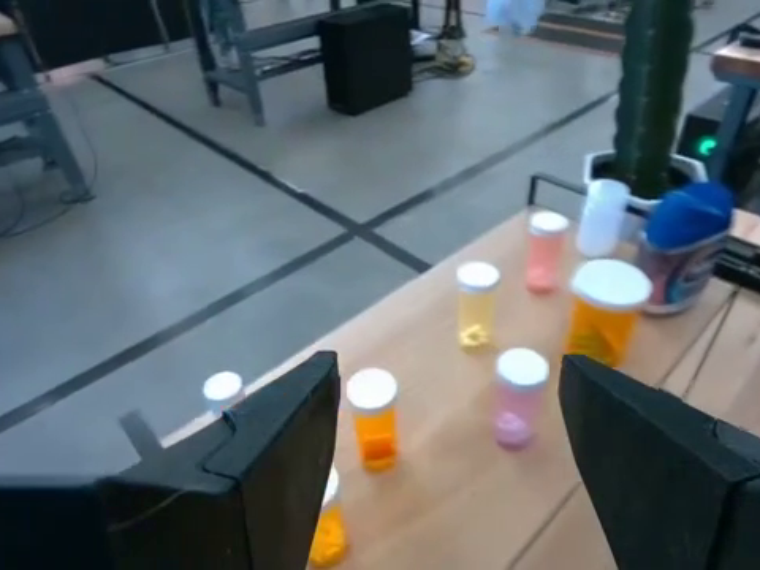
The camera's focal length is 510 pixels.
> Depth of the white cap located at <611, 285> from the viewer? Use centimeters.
32cm
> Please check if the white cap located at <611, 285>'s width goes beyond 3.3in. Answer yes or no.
No
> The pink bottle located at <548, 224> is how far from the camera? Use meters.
0.38m
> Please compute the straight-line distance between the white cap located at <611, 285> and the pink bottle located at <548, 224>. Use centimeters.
8cm
